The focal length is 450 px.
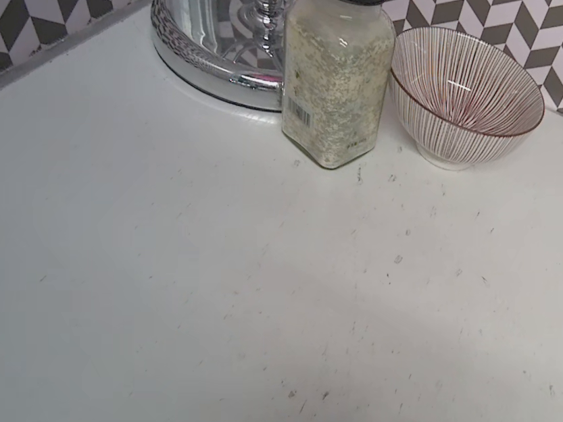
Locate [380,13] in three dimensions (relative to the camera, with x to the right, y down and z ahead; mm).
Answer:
(57, -104, 266)

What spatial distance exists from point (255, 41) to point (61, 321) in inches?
8.54

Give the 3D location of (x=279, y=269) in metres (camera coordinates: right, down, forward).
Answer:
(0.001, 0.032, 0.269)

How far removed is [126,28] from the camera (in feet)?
1.315

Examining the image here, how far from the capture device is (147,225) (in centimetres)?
28.7

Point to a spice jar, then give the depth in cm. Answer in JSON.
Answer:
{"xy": [336, 53], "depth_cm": 26.4}

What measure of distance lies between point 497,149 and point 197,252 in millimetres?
190

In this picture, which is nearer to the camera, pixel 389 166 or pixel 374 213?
pixel 374 213

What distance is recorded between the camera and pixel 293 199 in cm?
30.3

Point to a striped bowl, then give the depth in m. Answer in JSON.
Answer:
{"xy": [465, 99], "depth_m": 0.346}

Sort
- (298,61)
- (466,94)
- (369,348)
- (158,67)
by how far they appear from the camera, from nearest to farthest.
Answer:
(369,348) < (298,61) < (466,94) < (158,67)

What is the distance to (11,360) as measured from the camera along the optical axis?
239 millimetres

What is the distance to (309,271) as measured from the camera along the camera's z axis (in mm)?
268

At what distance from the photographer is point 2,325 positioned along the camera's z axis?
250 mm

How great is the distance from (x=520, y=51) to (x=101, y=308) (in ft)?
1.280

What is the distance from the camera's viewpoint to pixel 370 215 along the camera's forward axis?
0.974 ft

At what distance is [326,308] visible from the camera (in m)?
0.253

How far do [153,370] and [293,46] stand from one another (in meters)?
0.173

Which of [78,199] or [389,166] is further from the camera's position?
[389,166]
